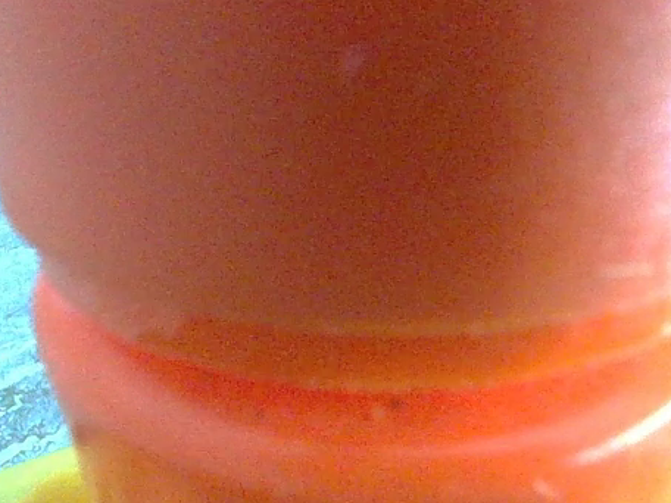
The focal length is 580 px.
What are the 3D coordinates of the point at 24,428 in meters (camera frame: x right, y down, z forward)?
(-0.177, 0.101, 0.345)

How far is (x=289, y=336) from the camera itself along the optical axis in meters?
0.052

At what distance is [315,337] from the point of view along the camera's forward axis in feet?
0.168

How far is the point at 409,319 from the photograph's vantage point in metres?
0.050

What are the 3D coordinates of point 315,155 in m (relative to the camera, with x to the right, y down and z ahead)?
(-0.001, -0.007, 0.044)

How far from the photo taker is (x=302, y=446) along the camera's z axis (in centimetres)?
5.1

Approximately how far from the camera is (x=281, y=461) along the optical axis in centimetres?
5.1

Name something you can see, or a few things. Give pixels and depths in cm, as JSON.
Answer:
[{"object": "bottle", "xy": [367, 240], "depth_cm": 4.6}]

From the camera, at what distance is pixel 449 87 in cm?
4.1

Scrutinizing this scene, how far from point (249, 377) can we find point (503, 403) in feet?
0.077

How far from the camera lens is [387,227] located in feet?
0.150

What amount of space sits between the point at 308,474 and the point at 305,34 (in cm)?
3.6

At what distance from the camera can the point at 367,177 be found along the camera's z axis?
0.144ft

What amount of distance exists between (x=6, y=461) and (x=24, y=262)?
0.490 feet
